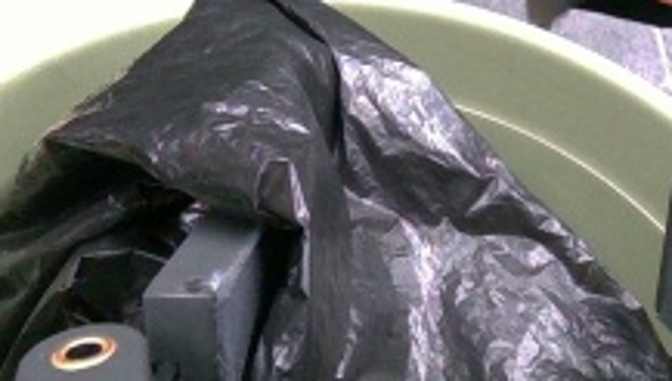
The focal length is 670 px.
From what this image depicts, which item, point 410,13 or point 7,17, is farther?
point 7,17

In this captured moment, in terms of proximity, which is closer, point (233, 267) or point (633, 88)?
point (233, 267)

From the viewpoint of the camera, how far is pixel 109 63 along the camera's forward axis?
0.562 feet

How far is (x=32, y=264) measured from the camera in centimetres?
10.9

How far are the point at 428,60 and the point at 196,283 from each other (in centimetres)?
14.0

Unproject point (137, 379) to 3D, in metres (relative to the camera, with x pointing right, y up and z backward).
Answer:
(-0.018, -0.018, -0.067)

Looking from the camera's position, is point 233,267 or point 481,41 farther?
point 481,41

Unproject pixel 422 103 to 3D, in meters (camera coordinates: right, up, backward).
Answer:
(0.019, 0.018, -0.141)

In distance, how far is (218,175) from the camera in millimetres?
91

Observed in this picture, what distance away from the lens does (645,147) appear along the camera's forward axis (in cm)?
18.4

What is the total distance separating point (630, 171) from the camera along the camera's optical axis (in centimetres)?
19.0

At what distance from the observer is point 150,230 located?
10.7cm

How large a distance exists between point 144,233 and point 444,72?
0.407 ft

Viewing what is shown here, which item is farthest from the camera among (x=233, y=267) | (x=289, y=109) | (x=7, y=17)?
(x=7, y=17)

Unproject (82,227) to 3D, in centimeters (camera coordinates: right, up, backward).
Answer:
(-3.8, -0.6, -10.7)

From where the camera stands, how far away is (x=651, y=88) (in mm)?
179

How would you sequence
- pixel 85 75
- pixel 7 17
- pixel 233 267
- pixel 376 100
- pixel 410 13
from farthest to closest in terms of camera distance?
pixel 7 17, pixel 410 13, pixel 85 75, pixel 376 100, pixel 233 267

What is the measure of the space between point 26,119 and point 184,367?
0.339ft

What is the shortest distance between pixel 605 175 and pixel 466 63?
5.4cm

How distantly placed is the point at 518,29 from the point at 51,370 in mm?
161

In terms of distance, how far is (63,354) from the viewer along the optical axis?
0.070 meters

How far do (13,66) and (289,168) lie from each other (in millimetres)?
94

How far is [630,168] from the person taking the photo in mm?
190
